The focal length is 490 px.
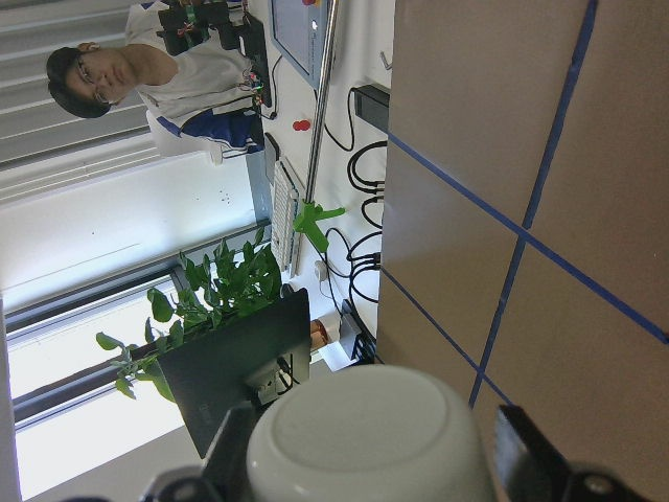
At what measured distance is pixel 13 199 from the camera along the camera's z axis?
10.315 feet

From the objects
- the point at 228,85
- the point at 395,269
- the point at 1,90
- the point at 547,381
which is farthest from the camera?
the point at 1,90

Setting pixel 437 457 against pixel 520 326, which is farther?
pixel 520 326

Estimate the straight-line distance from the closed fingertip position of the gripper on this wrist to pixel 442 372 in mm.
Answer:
615

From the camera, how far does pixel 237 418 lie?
0.467 feet

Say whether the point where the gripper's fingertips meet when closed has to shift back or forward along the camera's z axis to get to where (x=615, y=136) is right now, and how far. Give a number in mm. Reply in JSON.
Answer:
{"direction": "forward", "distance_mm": 206}

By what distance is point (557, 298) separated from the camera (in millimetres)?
477

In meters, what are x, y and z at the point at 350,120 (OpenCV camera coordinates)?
(0.025, -0.230, 0.859)

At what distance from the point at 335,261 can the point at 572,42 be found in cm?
84.4

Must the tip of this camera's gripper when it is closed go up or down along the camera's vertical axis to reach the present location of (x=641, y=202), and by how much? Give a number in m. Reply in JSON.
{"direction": "up", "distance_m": 0.094}

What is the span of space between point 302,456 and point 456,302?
54.7 cm

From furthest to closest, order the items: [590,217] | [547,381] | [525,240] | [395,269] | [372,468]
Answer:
1. [395,269]
2. [547,381]
3. [525,240]
4. [590,217]
5. [372,468]

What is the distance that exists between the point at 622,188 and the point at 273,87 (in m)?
0.904

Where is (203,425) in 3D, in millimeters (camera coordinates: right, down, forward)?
(-297, 387, 1082)

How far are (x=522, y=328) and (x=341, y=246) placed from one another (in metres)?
0.606

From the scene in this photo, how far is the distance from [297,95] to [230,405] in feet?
2.269

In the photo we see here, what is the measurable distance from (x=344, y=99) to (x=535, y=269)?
500mm

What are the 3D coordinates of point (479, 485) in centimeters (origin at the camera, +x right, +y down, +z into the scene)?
(3.5, 5.7, 11.8)

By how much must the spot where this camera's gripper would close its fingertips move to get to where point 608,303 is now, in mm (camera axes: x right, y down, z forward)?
(227, -11, 266)

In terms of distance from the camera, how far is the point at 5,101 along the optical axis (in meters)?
2.845

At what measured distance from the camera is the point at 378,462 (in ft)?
0.370

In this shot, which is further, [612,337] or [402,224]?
[402,224]

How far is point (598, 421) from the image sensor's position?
489mm

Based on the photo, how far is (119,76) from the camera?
1315mm

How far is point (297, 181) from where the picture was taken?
1.183 m

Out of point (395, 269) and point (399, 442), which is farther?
point (395, 269)

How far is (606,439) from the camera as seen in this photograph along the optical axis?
19.21 inches
